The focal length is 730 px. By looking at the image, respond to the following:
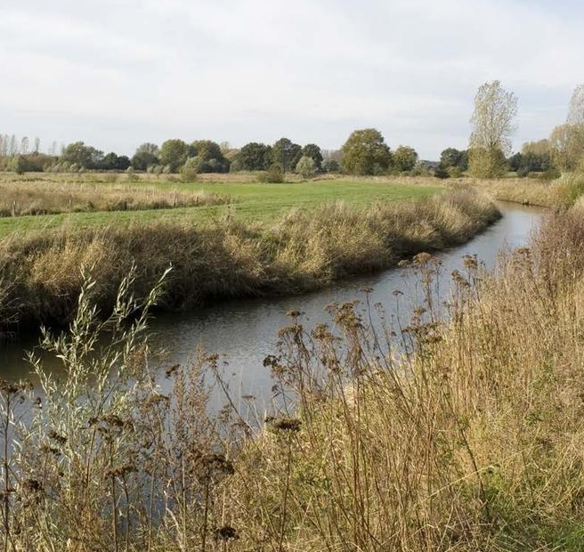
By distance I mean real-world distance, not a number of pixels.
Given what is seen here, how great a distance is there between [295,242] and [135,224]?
15.7 feet

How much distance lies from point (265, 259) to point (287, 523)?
14446 millimetres

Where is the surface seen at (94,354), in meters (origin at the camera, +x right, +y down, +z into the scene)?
(-3.18, 1.27, 11.50)

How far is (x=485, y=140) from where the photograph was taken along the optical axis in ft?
200

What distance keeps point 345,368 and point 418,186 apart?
5300cm

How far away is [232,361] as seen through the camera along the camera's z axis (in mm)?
11152

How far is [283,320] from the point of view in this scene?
1483 centimetres

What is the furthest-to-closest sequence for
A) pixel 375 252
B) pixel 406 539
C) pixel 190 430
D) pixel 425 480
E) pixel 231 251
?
pixel 375 252, pixel 231 251, pixel 190 430, pixel 425 480, pixel 406 539

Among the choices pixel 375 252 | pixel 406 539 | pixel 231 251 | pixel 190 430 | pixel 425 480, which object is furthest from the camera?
pixel 375 252

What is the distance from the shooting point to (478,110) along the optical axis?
6101 centimetres

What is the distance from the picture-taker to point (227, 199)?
33410 millimetres

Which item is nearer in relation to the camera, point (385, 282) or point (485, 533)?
point (485, 533)

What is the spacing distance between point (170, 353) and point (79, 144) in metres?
59.4

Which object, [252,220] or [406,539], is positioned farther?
[252,220]

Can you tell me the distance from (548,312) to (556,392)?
2496 millimetres

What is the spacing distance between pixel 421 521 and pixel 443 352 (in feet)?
10.6

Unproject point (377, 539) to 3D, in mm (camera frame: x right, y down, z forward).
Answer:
(407, 1257, 3505)

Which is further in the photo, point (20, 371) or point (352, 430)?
point (20, 371)

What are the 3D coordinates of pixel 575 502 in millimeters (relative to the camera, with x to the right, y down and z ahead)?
(1611, 1294, 4276)

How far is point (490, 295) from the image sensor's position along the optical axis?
26.5 feet

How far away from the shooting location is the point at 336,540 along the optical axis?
3.59 m

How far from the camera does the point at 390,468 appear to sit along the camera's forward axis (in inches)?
152

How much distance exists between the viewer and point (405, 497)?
363cm
